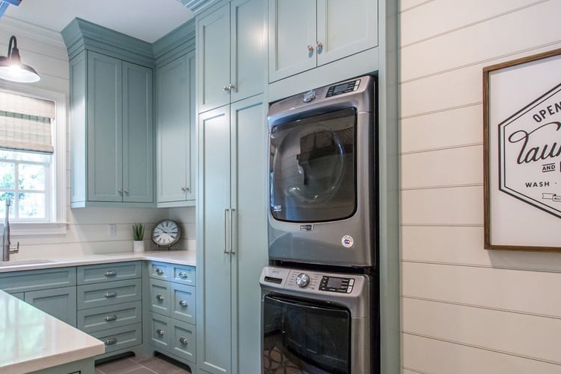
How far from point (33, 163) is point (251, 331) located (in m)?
2.57

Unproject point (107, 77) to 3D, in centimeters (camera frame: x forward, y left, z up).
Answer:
(355, 160, 99)

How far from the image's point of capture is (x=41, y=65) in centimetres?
348

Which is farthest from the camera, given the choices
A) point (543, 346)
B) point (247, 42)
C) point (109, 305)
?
point (109, 305)

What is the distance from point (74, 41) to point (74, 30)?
0.13m

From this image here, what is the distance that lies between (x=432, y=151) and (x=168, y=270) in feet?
7.58

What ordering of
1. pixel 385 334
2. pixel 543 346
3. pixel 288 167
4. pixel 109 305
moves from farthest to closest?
pixel 109 305
pixel 288 167
pixel 385 334
pixel 543 346

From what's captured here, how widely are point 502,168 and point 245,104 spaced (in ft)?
5.03

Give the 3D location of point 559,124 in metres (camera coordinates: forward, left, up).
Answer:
(1.49, -1.02, 0.23)

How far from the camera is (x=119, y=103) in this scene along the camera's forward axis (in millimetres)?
3610

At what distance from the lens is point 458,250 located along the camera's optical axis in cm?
170

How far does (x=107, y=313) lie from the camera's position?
3134 mm

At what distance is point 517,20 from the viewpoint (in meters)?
1.62

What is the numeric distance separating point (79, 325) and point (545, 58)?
132 inches

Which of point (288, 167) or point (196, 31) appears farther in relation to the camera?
point (196, 31)

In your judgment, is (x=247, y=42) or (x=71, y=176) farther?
(x=71, y=176)

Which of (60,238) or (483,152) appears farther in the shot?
(60,238)

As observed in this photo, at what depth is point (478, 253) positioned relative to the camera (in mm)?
1646

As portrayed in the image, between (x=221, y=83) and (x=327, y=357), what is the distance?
1911mm

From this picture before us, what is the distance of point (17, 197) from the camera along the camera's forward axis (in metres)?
3.28

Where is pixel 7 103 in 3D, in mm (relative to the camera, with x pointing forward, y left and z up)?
(3240, 2340, 709)

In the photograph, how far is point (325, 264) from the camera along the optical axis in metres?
1.89

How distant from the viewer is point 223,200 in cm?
263
